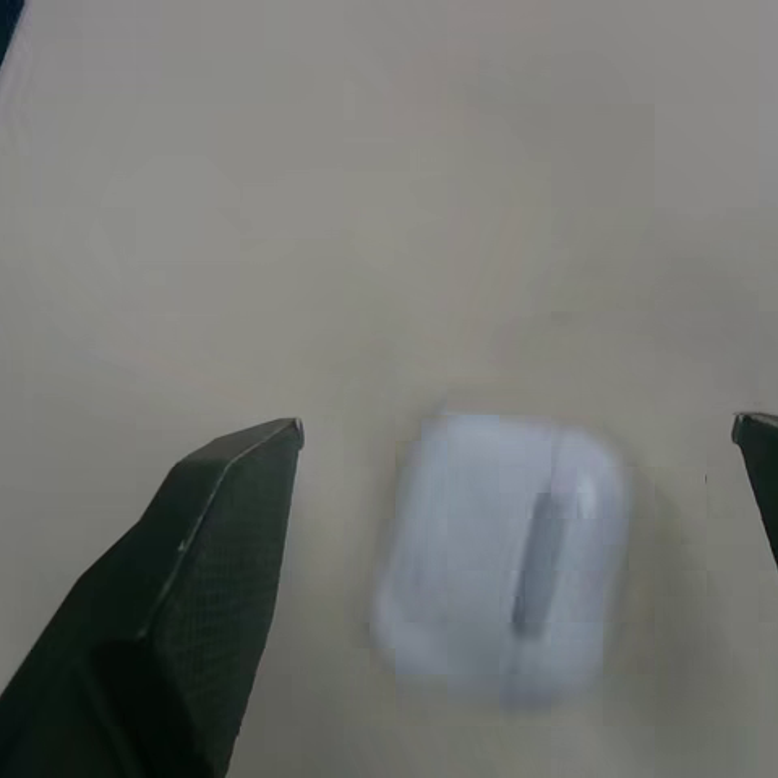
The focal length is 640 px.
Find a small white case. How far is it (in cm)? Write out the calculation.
Pixel: (500, 558)
Edges: (474, 693), (531, 418)
Size in the image = sqrt((531 - 474)^2 + (693 - 418)^2) = 281 px
Real size: about 4.5 cm
Distance from the camera = focal length * real size / size in the image = 640 * 4.5 / 281 = 10.2 cm
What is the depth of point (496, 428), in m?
0.112
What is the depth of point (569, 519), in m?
0.104
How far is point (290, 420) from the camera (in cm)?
9.6
